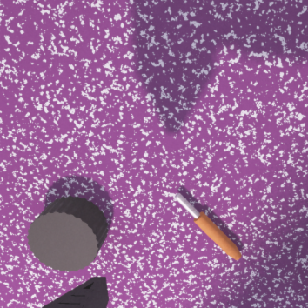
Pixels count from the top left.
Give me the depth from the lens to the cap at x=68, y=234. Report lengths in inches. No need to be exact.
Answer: roughly 8 in
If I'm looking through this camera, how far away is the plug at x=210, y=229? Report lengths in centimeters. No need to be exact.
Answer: roughly 20 cm
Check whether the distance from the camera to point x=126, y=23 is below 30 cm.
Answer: yep
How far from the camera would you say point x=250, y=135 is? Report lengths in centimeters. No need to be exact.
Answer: roughly 19 cm
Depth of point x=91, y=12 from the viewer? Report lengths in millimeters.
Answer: roughly 181 mm
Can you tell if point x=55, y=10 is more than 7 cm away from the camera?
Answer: yep
